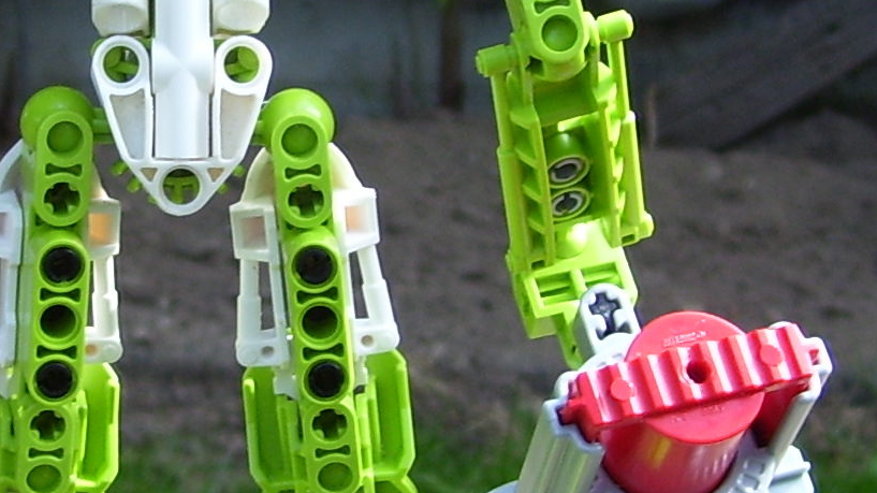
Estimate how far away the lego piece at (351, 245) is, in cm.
36.0
